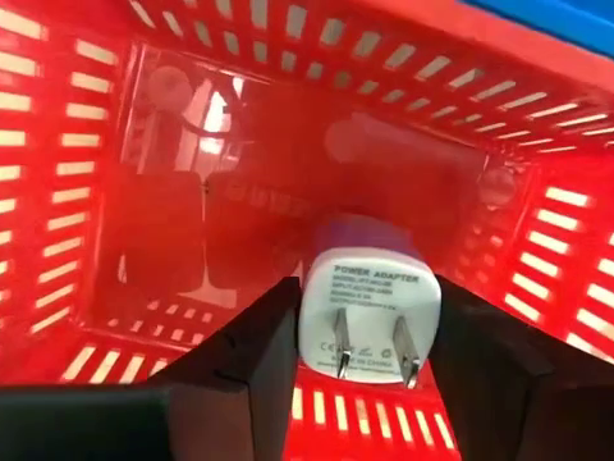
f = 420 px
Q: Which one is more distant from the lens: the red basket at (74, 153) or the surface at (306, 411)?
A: The surface at (306, 411).
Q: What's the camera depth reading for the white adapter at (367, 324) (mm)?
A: About 92 mm.
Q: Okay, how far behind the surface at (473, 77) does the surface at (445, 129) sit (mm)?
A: About 42 mm.
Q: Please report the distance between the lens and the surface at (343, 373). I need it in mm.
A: About 90 mm.
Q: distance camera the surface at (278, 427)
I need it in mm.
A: About 80 mm.
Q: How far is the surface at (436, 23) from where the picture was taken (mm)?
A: About 64 mm.
